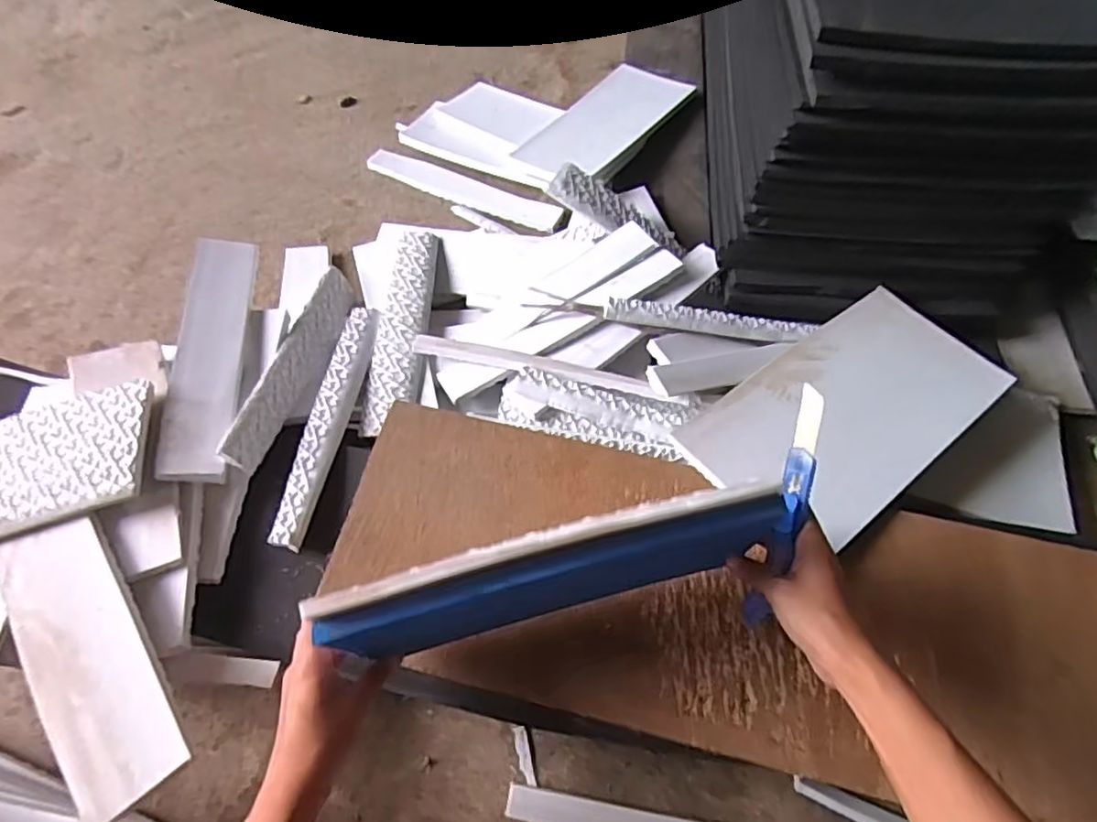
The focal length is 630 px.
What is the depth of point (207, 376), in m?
0.595
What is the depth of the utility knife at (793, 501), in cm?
44.6
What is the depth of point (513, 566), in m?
0.404
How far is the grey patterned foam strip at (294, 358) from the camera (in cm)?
65.6
